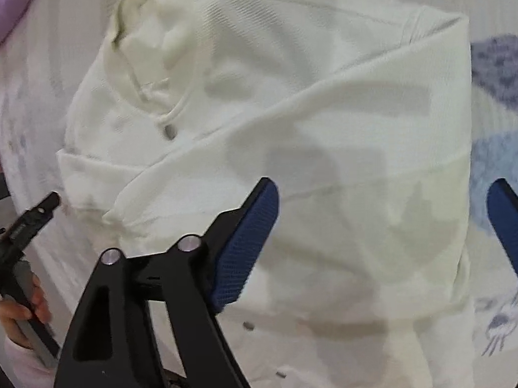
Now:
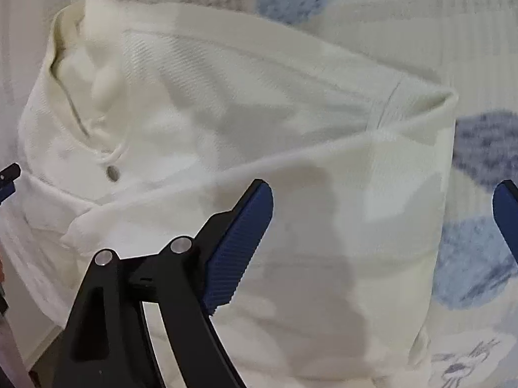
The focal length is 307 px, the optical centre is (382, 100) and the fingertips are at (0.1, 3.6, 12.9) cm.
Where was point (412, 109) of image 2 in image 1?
[434, 28]
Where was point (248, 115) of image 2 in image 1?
[301, 51]
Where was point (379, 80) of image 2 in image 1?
[407, 12]
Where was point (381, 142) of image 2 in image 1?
[411, 57]
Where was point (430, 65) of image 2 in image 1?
[446, 2]
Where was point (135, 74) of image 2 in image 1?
[205, 30]
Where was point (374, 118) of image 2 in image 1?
[404, 38]
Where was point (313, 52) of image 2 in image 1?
out of view
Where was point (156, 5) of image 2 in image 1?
out of view
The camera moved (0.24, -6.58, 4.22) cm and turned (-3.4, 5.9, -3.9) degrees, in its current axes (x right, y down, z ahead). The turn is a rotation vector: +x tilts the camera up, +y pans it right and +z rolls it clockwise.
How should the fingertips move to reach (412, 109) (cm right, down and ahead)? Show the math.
In image 1: (434, 28)
Lens distortion: small
With the camera's turn undone = (434, 28) rotated by (3.4, -5.9, 3.9) degrees = (408, 12)
Shift in y = 12 - 109 = -97 px
Pixels from centre = 12 - 100 = -88 px
Depth = (focal length × move down - pixels from centre × move ahead) / shift = (307 × (-6.58) - (-88) × 4.22) / (-97) = (-2020.06 - (-371.36)) / (-97) = -1648.7 / (-97) = 17.0 cm
Right of the camera = (x - centre x) × depth / focal length = (412 - 382) × 17.0 / 307 = 1.7 cm
Down from the camera = (y - centre y) × depth / focal length = (109 - 100) × 17.0 / 307 = 0.5 cm
From the fingertips = (right, down, depth) - fingertips = (1.7, 0.5, 17.0) - (0.1, 3.6, 12.9) = (1.6, -3.1, 4.1) cm
Between the fingers? no
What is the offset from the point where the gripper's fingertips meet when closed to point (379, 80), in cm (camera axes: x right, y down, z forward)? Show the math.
In image 1: (407, 12)
Lens distortion: small
With the camera's turn undone = (407, 12) rotated by (3.4, -5.9, 3.9) degrees = (382, -7)
Shift in y = -7 - 80 = -87 px
Pixels from centre = -7 - 100 = -107 px
Depth = (focal length × move down - pixels from centre × move ahead) / shift = (307 × (-6.58) - (-107) × 4.22) / (-87) = (-2020.06 - (-451.54)) / (-87) = -1568.52 / (-87) = 18.0 cm
Right of the camera = (x - centre x) × depth / focal length = (379 - 382) × 18.0 / 307 = -0.2 cm
Down from the camera = (y - centre y) × depth / focal length = (80 - 100) × 18.0 / 307 = -1.2 cm
From the fingertips = (right, down, depth) - fingertips = (-0.2, -1.2, 18.0) - (0.1, 3.6, 12.9) = (-0.3, -4.8, 5.1) cm
Between the fingers? no
